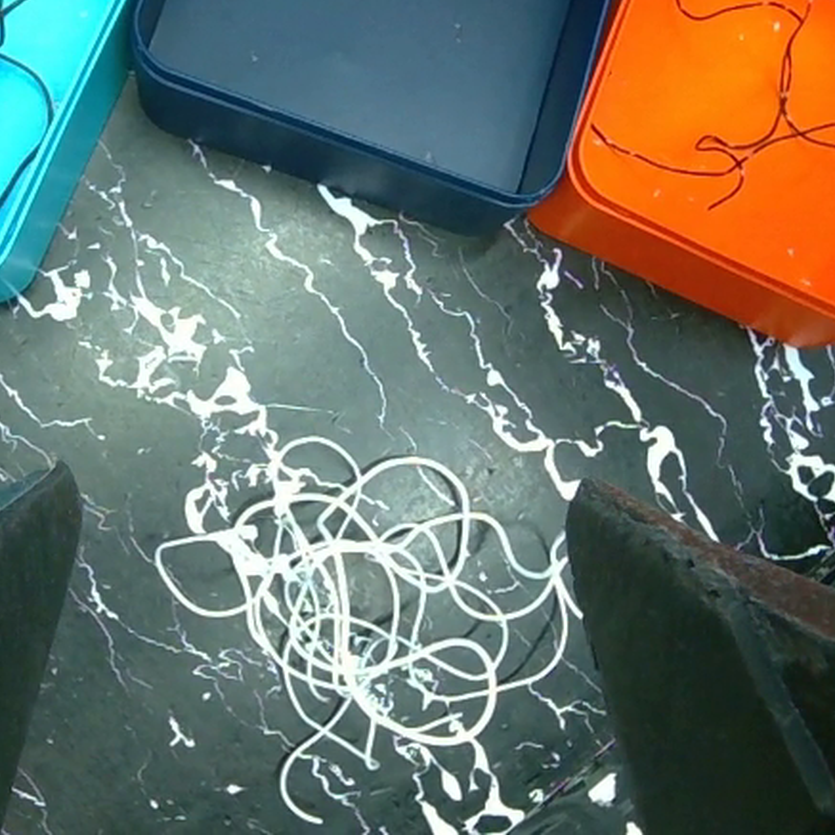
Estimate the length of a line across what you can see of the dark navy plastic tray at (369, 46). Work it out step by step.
True size ≈ 19.1 cm
Edges: (138, 75), (587, 75)
Apparent size = 587 - 138 = 449 px
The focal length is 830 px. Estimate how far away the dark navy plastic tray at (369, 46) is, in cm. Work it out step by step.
Depth = focal length * true size / apparent size = 830 * 19.1 / 449 = 35.3 cm
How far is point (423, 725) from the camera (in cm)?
37.8
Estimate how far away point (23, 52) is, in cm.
36.0
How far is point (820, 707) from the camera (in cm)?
7.2
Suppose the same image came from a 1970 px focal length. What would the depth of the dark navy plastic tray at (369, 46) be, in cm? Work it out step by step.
Depth = focal length * true size / apparent size = 1970 * 19.1 / 449 = 83.8 cm
